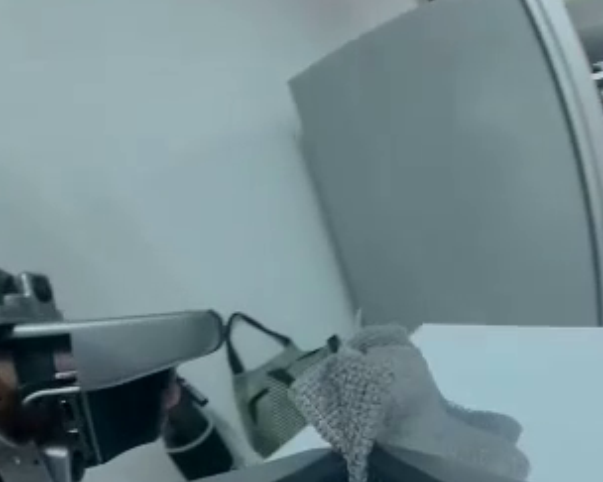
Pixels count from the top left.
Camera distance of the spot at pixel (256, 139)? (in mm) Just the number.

859

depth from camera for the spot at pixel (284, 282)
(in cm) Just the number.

82.5

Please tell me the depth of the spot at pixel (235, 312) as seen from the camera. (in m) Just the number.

0.722

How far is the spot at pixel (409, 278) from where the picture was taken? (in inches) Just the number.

27.6

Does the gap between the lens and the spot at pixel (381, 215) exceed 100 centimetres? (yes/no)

No

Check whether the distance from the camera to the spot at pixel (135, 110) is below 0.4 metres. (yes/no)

No

